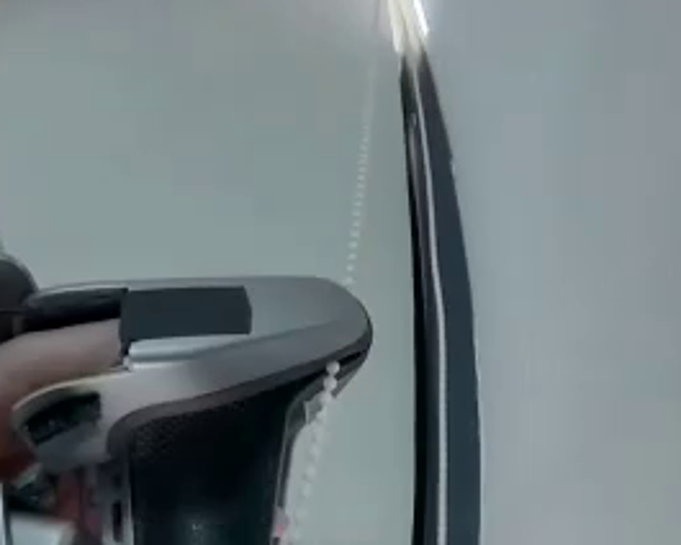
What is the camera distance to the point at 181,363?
0.314 ft

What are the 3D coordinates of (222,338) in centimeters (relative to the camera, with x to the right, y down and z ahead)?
(-3.3, 1.8, 10.4)

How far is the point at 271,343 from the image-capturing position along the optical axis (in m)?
0.11

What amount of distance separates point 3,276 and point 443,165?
1.279 ft

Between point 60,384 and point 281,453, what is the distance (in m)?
0.07

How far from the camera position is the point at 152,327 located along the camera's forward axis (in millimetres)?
100

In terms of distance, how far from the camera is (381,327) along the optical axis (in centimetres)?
31.9

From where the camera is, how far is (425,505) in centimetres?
23.8

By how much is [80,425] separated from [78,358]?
1.9 centimetres

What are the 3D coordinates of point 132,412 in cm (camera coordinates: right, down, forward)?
(-5.8, 3.7, 9.3)

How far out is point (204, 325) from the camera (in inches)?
4.14

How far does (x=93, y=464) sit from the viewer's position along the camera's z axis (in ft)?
0.31

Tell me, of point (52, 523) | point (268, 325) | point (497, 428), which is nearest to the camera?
point (52, 523)

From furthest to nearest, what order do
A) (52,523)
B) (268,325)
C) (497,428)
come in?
(497,428)
(268,325)
(52,523)

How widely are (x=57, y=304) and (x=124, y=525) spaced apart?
75 millimetres

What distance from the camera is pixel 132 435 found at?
10.0cm

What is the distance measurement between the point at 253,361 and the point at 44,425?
64 mm

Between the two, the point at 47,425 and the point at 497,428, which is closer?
the point at 47,425

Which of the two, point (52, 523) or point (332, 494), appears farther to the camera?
point (332, 494)

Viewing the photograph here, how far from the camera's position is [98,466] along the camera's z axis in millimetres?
104

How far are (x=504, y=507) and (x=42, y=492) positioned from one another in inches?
9.43

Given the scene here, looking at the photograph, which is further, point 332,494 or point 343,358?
point 332,494

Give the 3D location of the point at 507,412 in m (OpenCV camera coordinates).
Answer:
(0.109, 0.085, 0.229)
